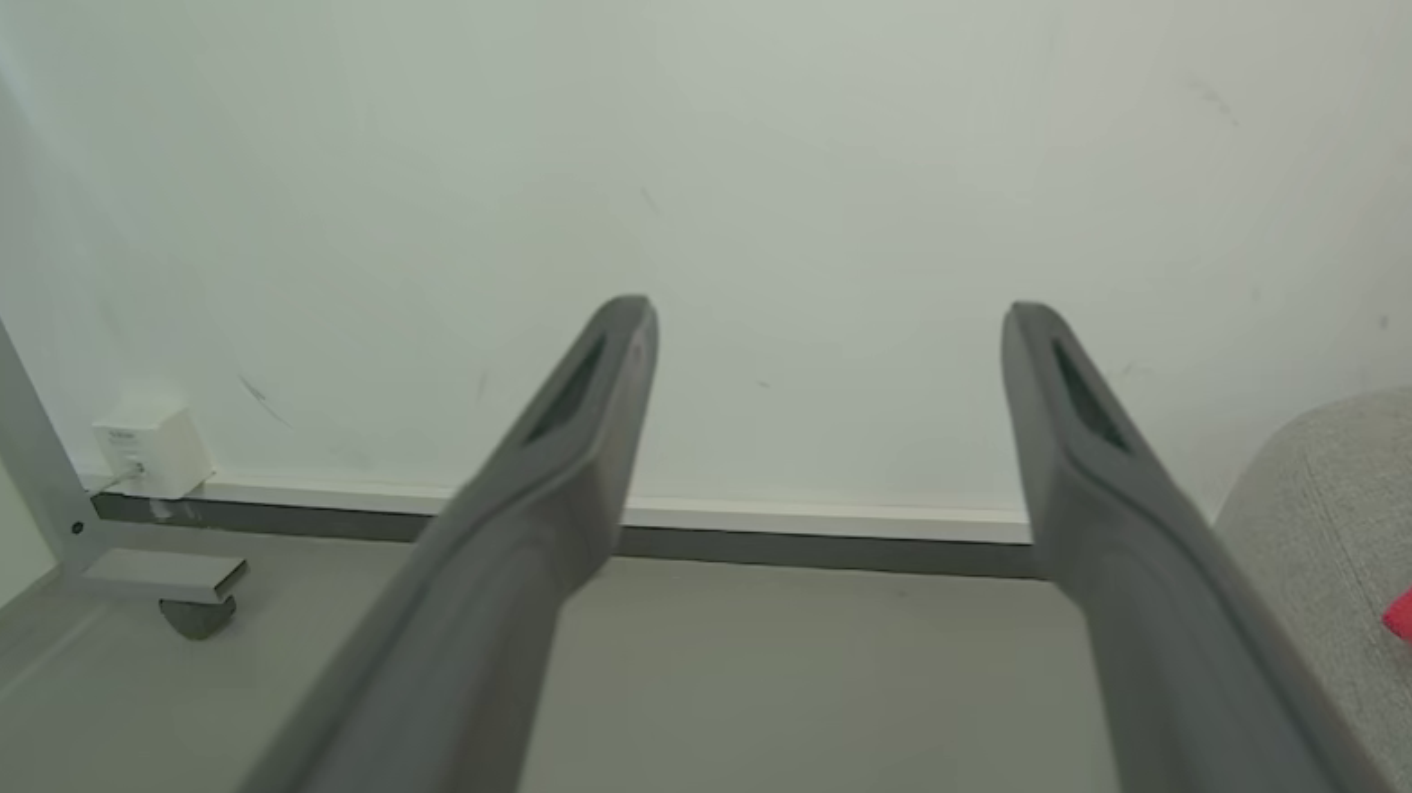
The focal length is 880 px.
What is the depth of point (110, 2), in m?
0.741
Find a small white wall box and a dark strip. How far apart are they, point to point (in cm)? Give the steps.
Small white wall box: at (148, 437), depth ~ 88.3 cm
Dark strip: at (244, 518), depth ~ 94.6 cm
Difference in the image plane ~ 11.5 cm
Depth difference = 94.6 - 88.3 = 6.3 cm
Straight-line distance = sqrt(difference in the image plane**2 + depth difference**2) = sqrt(11.5**2 + 6.3**2) = 13.1 cm
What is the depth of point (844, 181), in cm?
67.1
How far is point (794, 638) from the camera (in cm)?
76.0
